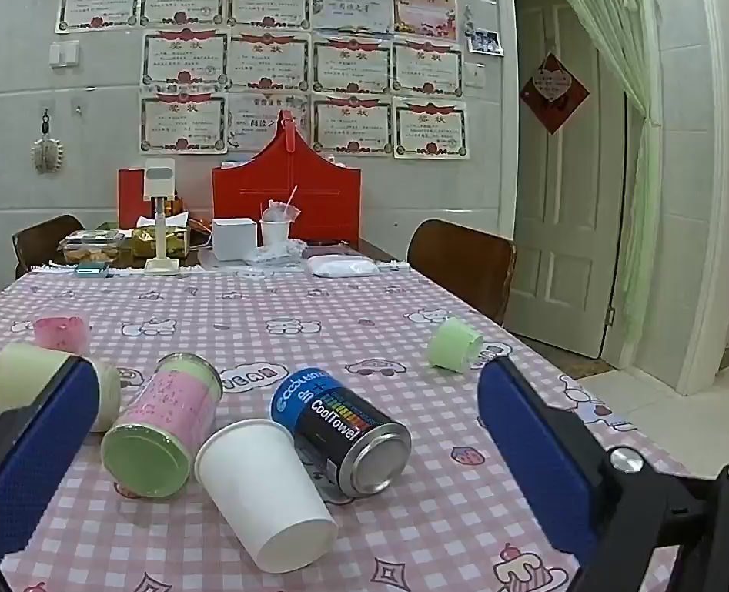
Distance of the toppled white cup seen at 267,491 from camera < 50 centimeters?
yep

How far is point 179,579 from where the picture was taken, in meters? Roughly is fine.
I'd say 0.24 meters.

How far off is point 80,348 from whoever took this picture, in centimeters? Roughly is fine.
44 centimeters.

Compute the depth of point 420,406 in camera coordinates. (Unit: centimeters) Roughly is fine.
It's about 49 centimeters away.

